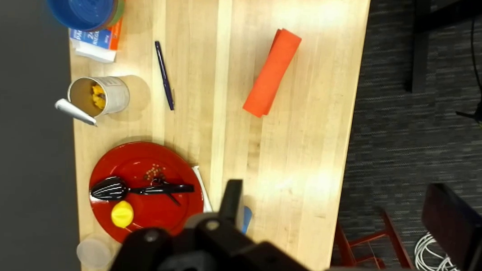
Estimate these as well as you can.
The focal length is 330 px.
> Were the photo reflected across its vertical midline, where would the yellow lemon end up, left or right?
right
> If this photo were printed and then turned round through a full circle, which side would the red plate seen at <144, 152> be on, right or left?
left
> Sliding the camera sideways to get the yellow lemon out of the shot quickest, which way should it move, right or left?
right
> If you were moving the red plate seen at <144, 152> instead, would you move it left or right, as the camera sees it, to put it dead centre?
right
